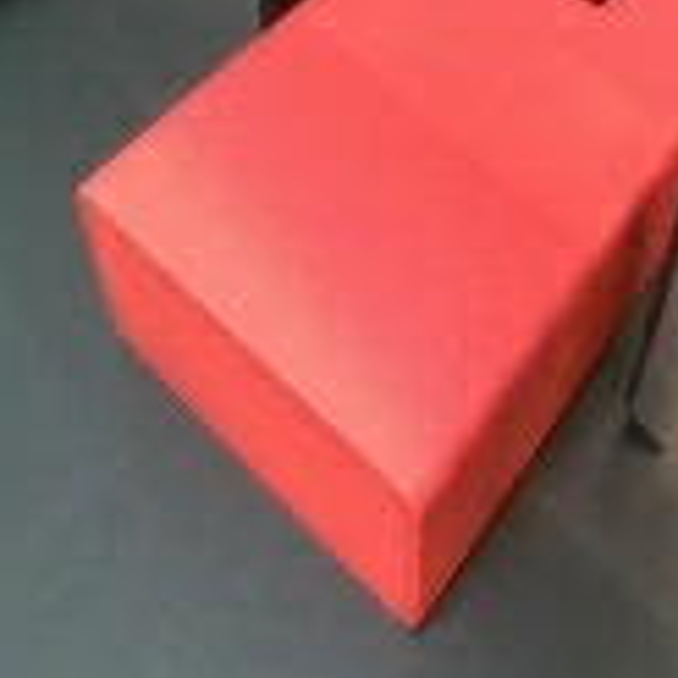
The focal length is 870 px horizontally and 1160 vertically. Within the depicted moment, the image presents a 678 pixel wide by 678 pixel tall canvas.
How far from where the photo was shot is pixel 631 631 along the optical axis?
111 millimetres

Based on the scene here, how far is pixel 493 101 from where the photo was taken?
0.129 meters

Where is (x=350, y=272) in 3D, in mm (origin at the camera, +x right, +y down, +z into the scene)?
(2, -6, 113)

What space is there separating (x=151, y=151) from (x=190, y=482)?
0.036 meters

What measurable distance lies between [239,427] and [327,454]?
0.021 m

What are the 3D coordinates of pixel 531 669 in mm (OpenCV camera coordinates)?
(25, 32, 110)

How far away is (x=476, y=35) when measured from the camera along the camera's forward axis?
13.8 centimetres

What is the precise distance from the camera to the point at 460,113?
12.8 centimetres

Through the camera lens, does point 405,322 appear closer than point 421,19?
Yes

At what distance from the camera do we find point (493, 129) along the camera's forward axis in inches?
4.96

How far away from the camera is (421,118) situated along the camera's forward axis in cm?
12.8

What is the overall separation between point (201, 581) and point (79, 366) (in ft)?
0.121

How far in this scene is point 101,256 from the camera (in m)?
0.131

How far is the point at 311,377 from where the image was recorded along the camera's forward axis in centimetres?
10.5

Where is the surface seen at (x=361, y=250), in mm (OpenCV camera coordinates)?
(3, -9, 115)

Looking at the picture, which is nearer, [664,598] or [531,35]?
[664,598]

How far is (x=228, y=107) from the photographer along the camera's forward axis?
5.15 inches

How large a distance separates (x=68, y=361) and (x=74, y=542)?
26 mm

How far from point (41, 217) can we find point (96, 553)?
0.056m

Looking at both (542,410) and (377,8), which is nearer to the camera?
(542,410)
